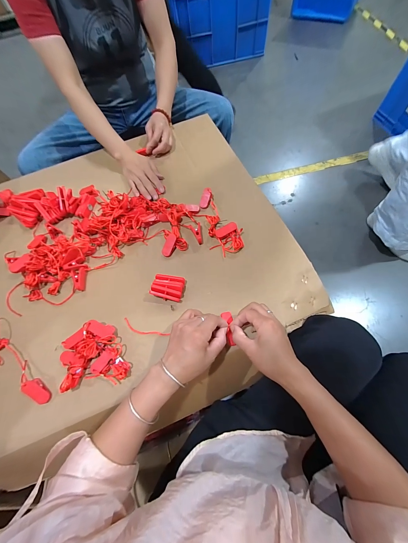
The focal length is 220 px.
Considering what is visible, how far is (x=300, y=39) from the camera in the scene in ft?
5.171

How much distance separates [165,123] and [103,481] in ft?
2.428

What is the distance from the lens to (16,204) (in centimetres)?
51.7

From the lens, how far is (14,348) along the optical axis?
42.3 cm

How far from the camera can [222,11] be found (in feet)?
4.370

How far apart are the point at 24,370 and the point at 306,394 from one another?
0.466 meters

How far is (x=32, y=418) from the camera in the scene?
37.6cm

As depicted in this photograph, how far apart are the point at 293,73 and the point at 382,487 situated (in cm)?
193.2

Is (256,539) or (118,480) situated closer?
(256,539)

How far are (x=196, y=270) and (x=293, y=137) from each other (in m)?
1.138

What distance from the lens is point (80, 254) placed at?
475 millimetres

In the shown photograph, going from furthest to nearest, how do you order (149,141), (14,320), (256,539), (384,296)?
(384,296)
(149,141)
(14,320)
(256,539)

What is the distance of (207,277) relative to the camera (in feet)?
1.497

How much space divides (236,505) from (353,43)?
7.708ft

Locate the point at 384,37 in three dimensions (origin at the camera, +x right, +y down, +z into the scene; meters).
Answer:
(1.201, -1.564, 1.489)

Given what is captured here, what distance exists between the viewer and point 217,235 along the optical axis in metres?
0.480

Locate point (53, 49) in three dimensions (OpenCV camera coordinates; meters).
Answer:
(-0.346, -0.513, 0.514)

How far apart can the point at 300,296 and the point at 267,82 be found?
158.4cm

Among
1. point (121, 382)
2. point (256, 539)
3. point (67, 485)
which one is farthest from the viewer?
point (121, 382)

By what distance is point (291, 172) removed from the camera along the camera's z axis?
1.093m

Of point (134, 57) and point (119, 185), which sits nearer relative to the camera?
point (119, 185)

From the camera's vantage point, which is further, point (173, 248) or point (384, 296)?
point (384, 296)

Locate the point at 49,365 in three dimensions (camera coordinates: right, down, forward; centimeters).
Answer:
(-28.7, 17.6, 41.5)
